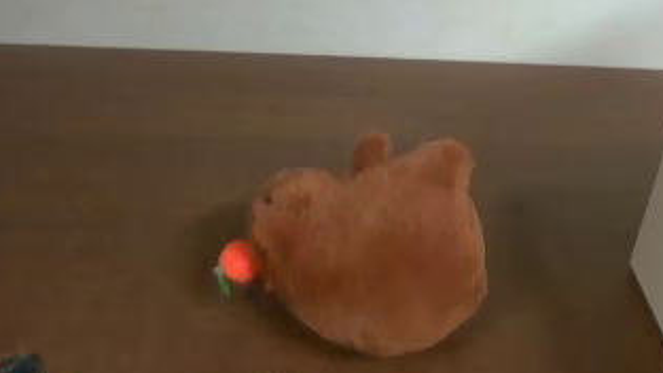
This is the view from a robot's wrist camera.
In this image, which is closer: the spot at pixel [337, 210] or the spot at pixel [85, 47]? Pretty sure it's the spot at pixel [337, 210].
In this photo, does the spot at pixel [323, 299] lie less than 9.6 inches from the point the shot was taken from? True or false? false
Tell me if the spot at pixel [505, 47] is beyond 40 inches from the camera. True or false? false
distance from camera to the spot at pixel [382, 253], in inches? The depth is 11.7 inches.
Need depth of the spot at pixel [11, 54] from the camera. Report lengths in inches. 23.8 inches, roughly.
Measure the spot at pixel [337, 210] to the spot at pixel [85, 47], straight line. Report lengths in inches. Just about 16.0 inches.
